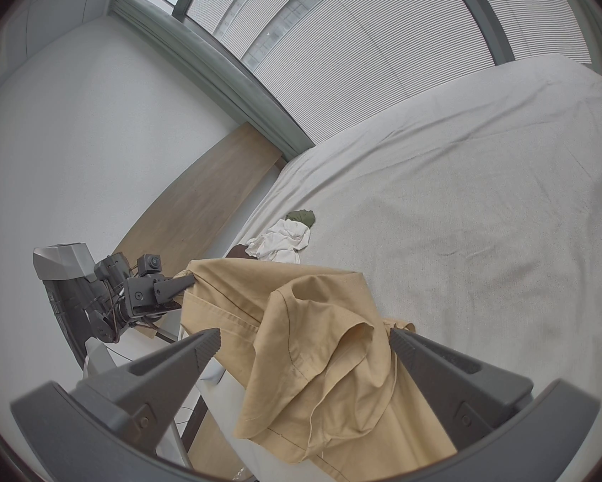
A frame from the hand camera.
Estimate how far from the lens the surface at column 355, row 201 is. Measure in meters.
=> 0.471 m
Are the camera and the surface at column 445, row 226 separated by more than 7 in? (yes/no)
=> yes
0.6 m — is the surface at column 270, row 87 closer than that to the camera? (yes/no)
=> no
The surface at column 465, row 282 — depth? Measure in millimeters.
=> 186 mm
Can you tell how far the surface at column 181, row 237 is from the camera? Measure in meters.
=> 0.873 m
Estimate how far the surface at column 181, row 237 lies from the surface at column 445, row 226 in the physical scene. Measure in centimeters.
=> 106.9 cm
